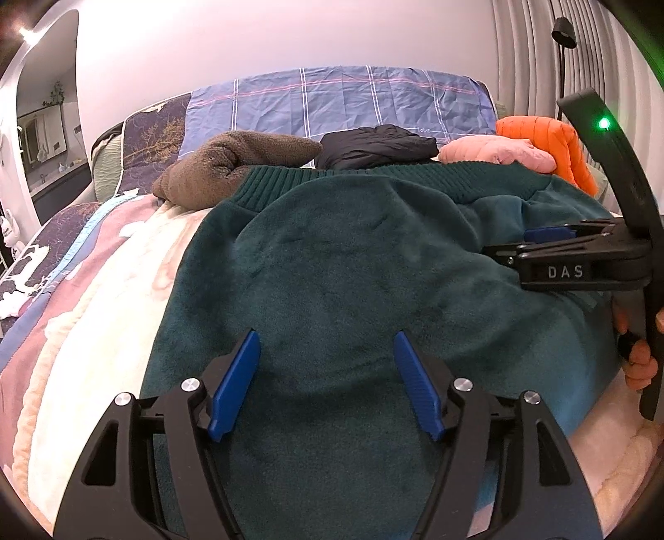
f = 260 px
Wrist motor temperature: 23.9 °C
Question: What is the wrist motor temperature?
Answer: It's 23.9 °C.

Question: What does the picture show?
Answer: A dark green garment is spread on a bed in front of a gripper, with other folded or bundled fabric items behind it and a hand holding another gripper at the right.

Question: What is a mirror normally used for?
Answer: It is used for seeing your own reflection.

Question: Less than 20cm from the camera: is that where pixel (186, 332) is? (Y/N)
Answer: Y

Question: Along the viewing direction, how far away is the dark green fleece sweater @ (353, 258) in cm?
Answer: 14.6cm

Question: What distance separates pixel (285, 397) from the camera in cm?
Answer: 9.9cm

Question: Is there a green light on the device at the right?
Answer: Yes, there is.

